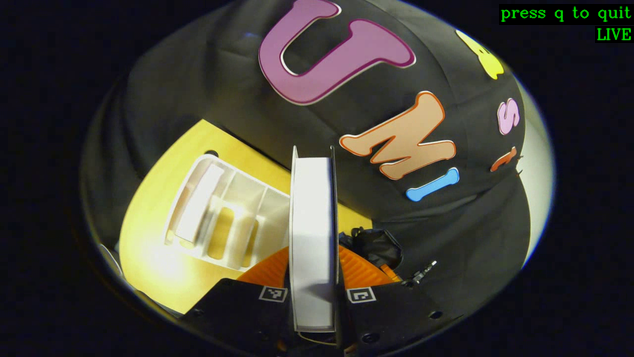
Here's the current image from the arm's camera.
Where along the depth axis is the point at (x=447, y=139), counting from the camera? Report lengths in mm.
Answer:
349 mm
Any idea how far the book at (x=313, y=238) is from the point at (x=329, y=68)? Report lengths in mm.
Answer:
284 mm
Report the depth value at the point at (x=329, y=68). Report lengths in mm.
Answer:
205 mm
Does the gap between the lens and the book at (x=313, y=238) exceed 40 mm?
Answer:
Yes
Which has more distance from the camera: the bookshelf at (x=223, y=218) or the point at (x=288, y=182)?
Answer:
The point at (x=288, y=182)
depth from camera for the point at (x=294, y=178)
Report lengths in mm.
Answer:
129 mm
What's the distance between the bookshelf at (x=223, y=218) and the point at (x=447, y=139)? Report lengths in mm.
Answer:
724 mm
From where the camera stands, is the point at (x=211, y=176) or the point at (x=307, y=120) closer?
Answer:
The point at (x=211, y=176)
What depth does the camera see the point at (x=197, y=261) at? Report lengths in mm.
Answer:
276 mm
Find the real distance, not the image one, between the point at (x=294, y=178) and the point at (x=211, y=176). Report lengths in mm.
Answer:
196 mm
